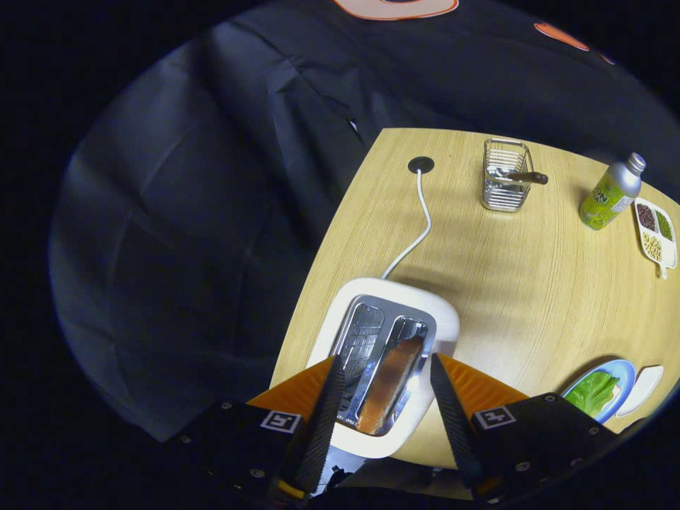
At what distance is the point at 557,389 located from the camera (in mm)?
172

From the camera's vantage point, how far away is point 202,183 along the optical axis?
1.707ft

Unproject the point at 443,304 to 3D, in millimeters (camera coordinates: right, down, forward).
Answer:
(88, 50, 181)

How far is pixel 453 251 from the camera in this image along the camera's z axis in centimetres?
35.1

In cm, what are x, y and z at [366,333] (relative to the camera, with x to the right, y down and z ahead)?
(2.3, 8.6, 20.9)

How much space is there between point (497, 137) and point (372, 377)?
60.0 centimetres

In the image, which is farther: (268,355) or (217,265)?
(268,355)

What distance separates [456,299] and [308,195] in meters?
0.683

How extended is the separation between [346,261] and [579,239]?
1.456ft

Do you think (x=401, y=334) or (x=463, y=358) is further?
(x=463, y=358)

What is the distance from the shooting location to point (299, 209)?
0.842m

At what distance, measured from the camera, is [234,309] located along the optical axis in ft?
2.065

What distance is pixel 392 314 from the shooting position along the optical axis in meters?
0.202

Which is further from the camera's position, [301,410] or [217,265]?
[217,265]

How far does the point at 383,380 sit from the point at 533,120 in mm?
693

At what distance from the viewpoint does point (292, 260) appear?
0.814m

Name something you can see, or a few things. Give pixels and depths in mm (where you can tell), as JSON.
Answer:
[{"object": "wooden table", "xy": [528, 283], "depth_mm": 269}, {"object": "toaster", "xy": [385, 354], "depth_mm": 190}, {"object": "bottle", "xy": [611, 192]}, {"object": "wire basket", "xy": [505, 185]}, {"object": "toast", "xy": [390, 387], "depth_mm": 165}, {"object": "blue plate", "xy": [623, 372]}]

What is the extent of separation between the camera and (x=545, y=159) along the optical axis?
12.13 inches
